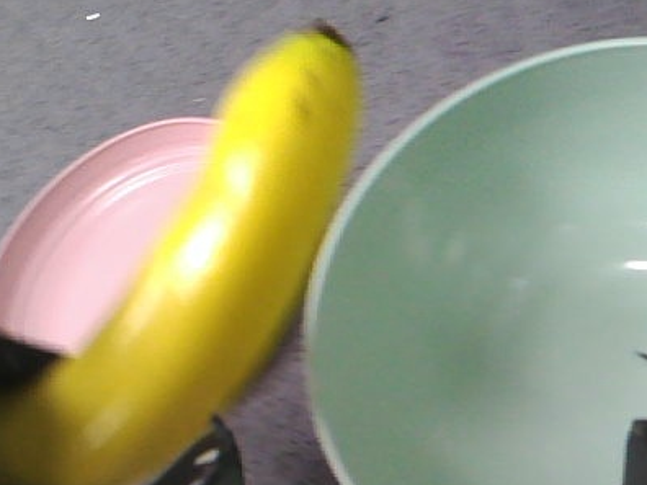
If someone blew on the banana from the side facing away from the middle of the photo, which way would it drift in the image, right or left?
right

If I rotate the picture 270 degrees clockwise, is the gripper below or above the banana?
above

